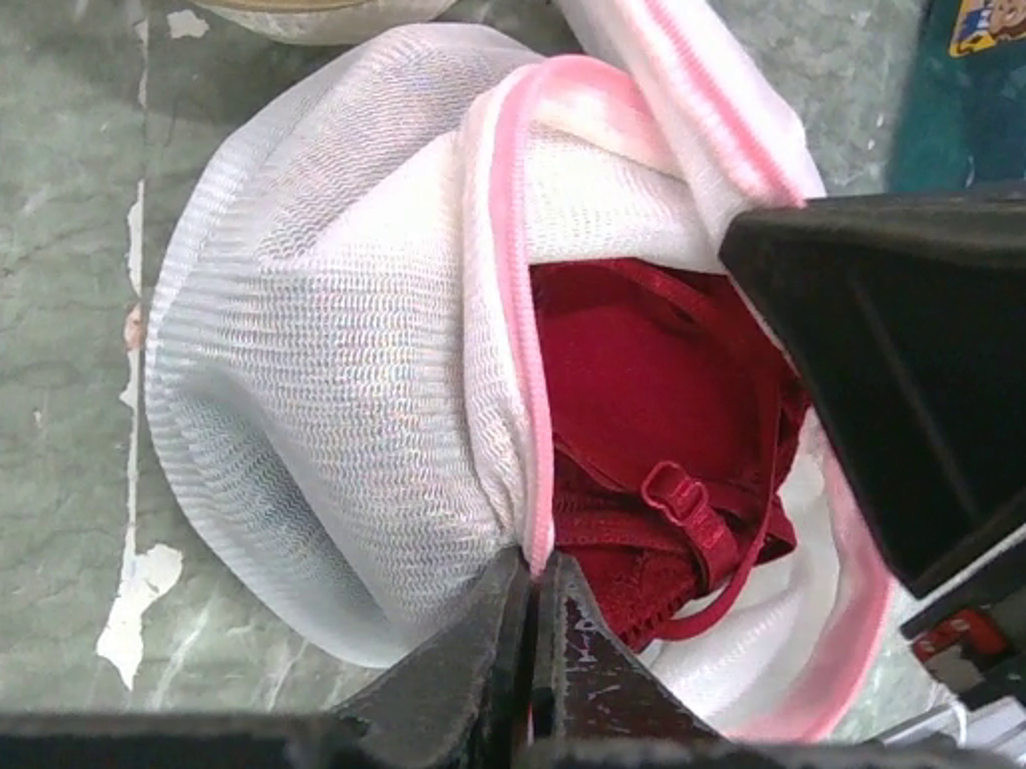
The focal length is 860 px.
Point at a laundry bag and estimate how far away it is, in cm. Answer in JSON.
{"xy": [459, 164], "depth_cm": 14.7}
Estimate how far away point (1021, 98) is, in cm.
35.0
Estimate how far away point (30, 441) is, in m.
0.181
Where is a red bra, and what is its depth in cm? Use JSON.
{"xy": [670, 381], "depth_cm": 17.8}
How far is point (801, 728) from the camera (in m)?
0.178
